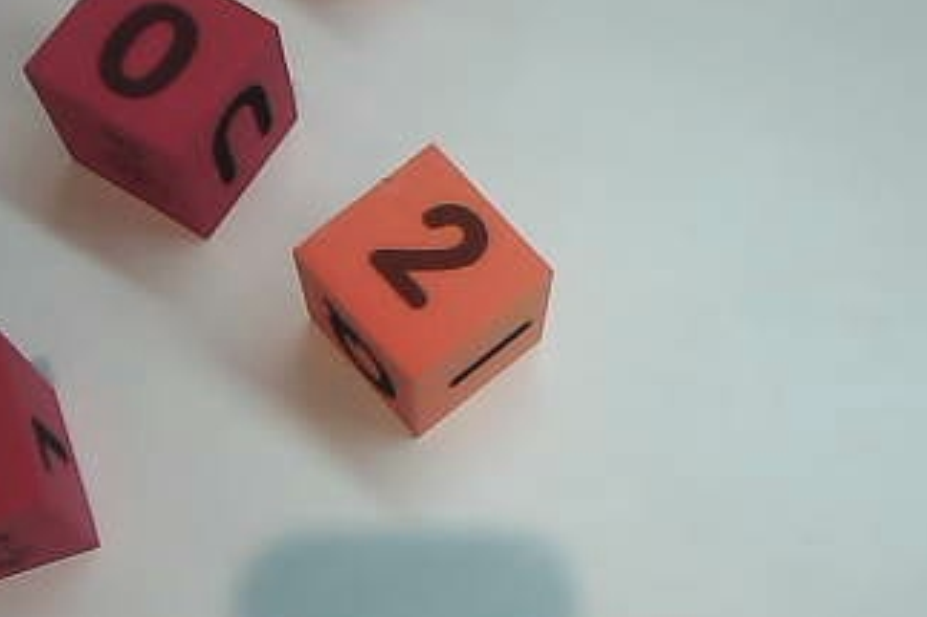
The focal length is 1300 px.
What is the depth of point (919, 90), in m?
0.434
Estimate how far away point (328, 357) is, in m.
0.395
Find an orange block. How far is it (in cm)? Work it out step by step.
Position in the image: (429, 288)
Edge pixels: (355, 202), (496, 372)
Size in the image = √((496 − 355)² + (372 − 202)²) = 221 px
Real size ≈ 6.4 cm
Distance from the camera = focal length × real size ÷ size in the image = 1300 × 6.4 ÷ 221 = 37.6 cm
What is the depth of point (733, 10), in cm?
43.8
